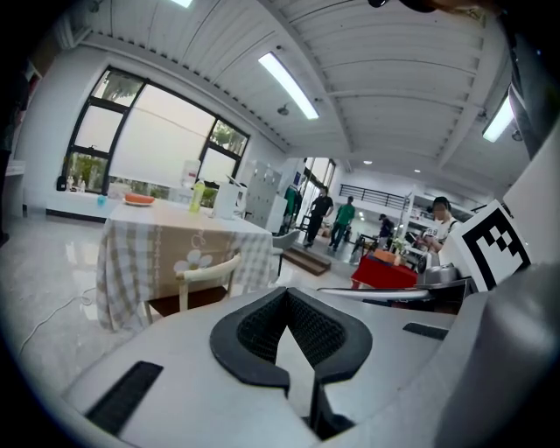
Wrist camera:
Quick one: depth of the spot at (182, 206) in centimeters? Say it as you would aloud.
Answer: Seventy-four centimetres.
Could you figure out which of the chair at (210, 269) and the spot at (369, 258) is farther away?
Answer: The spot at (369, 258).
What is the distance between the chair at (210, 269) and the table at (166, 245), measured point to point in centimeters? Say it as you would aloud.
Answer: Nineteen centimetres.
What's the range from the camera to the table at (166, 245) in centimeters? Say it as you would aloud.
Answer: Thirty-eight centimetres.
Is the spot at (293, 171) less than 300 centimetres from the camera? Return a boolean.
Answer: False
